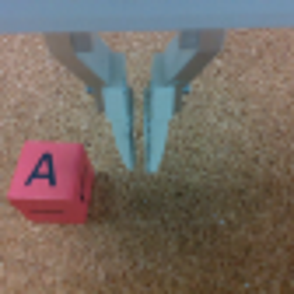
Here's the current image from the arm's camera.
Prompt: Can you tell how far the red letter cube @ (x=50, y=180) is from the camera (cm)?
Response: 19.2 cm

